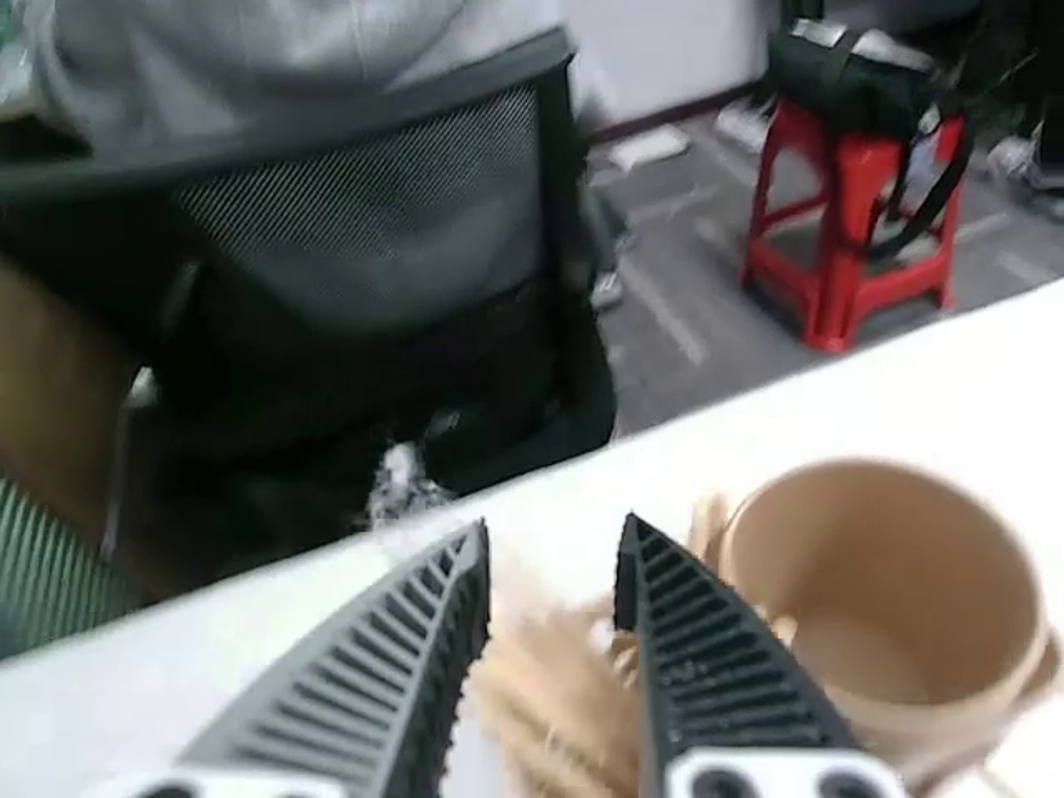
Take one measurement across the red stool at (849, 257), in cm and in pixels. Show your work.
Actual size ~ 39.5 cm
Endpoints: (833, 351), (871, 140)
Size in the image = sqrt((871 - 833)**2 + (351 - 140)**2) = 214 px
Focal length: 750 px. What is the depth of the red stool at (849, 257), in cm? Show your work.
Distance = focal length * actual size / size in the image = 750 * 39.5 / 214 = 138.4 cm
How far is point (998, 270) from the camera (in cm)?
150.5
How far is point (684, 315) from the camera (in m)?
1.555
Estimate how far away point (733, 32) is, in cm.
214.6
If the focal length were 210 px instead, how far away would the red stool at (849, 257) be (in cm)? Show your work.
Distance = focal length * actual size / size in the image = 210 * 39.5 / 214 = 38.8 cm
